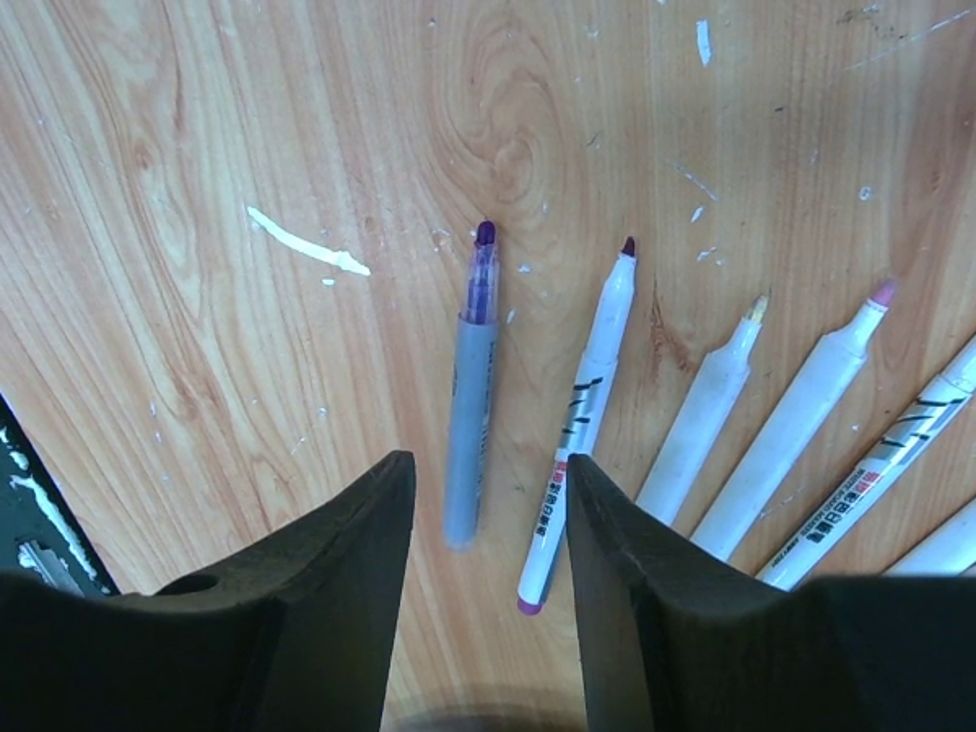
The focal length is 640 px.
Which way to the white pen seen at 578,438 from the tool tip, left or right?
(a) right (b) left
(a) right

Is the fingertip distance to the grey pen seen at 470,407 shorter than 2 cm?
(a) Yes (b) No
(b) No

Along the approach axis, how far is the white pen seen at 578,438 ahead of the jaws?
2.4 cm

